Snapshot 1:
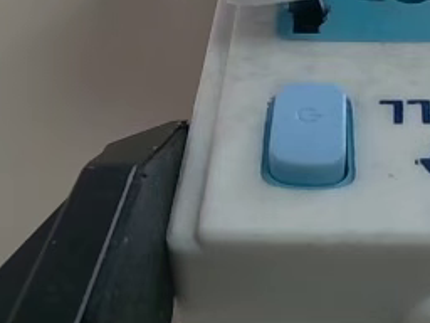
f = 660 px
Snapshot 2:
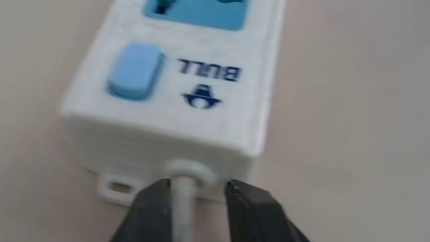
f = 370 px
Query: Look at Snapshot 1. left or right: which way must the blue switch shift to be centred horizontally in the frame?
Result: left
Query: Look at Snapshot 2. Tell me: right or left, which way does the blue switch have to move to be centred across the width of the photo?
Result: right
